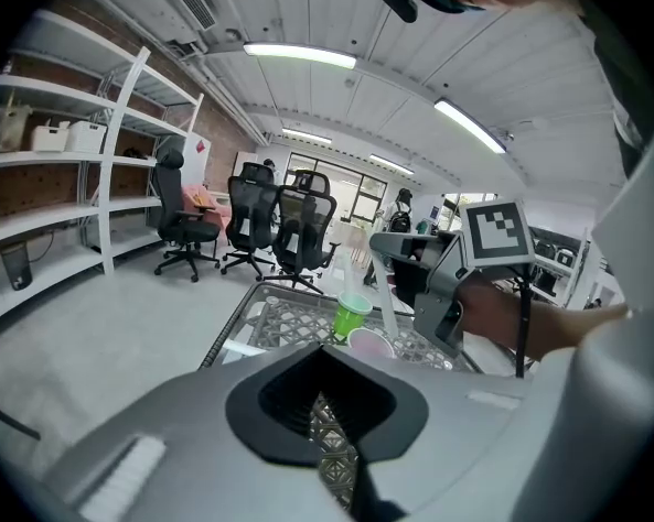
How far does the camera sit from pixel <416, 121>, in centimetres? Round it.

218 cm

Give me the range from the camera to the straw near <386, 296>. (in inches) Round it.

9 in

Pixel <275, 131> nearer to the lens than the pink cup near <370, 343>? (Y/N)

N

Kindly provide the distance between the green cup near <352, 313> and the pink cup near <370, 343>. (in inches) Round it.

3 in

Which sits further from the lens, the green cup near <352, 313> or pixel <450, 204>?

Pixel <450, 204>

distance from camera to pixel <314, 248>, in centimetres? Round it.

141 cm

